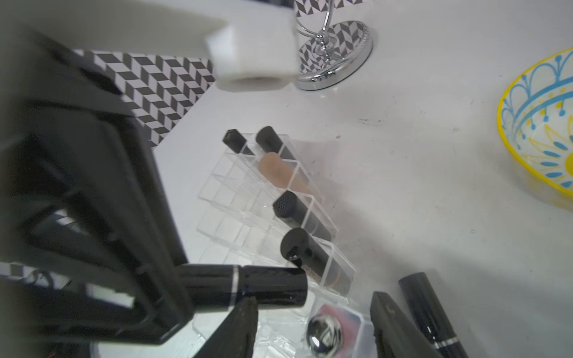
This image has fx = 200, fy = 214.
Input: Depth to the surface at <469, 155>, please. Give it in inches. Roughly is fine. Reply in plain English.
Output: The estimated depth of the surface at <469, 155> from the camera is 7 in.
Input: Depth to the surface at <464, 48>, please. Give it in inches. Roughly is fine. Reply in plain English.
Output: The estimated depth of the surface at <464, 48> from the camera is 10 in.
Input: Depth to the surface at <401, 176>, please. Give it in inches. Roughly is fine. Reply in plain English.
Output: The estimated depth of the surface at <401, 176> from the camera is 8 in.
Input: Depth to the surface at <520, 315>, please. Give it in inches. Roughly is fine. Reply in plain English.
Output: The estimated depth of the surface at <520, 315> from the camera is 5 in.
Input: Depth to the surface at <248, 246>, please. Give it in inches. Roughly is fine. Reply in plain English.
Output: The estimated depth of the surface at <248, 246> from the camera is 9 in.
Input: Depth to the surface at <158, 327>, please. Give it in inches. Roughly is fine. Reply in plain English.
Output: The estimated depth of the surface at <158, 327> from the camera is 3 in.
